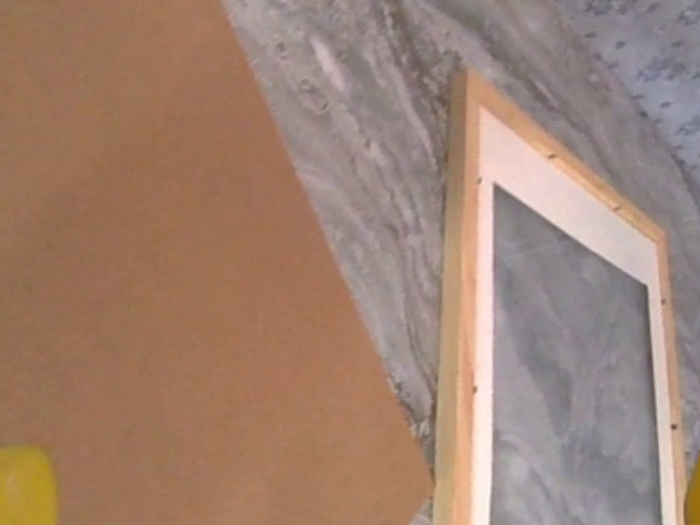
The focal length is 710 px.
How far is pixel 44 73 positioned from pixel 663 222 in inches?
25.67

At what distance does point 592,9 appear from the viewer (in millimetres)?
658

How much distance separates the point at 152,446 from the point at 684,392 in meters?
0.584

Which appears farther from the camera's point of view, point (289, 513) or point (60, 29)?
point (289, 513)

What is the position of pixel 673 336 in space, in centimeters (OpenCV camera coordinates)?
(31.0, 7.0, 67.5)

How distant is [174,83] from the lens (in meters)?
0.301

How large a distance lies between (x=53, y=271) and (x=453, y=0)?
0.360m

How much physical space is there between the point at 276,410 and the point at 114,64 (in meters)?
0.160

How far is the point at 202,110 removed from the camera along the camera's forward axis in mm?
310

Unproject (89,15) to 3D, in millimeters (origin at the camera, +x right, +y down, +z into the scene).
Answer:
(-104, -98, 276)

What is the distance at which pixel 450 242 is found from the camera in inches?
16.99

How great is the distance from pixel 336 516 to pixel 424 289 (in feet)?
0.457

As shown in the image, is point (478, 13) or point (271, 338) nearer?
point (271, 338)

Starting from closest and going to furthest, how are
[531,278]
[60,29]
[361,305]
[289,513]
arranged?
1. [60,29]
2. [289,513]
3. [361,305]
4. [531,278]

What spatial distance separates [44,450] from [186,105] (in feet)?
0.488

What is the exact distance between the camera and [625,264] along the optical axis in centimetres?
62.9

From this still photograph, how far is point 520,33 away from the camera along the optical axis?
1.860 ft

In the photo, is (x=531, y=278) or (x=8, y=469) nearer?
(x=8, y=469)

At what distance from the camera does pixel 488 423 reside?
426 millimetres

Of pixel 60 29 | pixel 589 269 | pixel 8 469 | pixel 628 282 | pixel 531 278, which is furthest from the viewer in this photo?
pixel 628 282

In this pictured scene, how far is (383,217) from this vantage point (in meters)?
0.395

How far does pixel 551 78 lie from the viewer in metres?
0.596

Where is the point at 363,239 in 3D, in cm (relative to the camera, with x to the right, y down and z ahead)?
(0.7, -1.3, 37.9)
